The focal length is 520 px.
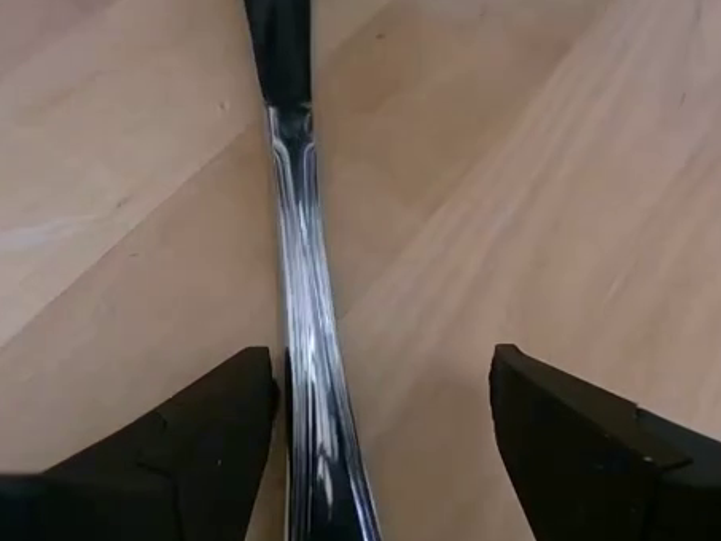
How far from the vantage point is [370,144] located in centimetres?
12.6

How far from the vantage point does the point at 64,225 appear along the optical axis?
0.10 meters

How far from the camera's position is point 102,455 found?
60 mm

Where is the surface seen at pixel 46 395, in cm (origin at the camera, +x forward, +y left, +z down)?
(9.5, 6.1, 2.4)

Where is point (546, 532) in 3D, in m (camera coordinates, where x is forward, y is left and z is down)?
(0.084, -0.030, 0.043)

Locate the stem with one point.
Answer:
(311, 406)

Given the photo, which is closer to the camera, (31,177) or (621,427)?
(621,427)

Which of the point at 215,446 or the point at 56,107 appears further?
the point at 56,107

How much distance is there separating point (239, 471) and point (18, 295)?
0.190ft

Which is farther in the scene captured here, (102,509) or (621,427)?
(621,427)

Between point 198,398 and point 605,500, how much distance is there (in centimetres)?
5.9

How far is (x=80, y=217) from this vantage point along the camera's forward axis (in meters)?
0.10

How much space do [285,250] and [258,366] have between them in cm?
2.8

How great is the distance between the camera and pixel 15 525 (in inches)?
1.31

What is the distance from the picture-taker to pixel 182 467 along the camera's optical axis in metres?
0.06

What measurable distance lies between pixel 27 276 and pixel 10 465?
0.04 metres

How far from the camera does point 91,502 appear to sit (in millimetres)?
41

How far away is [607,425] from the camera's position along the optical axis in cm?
7.1
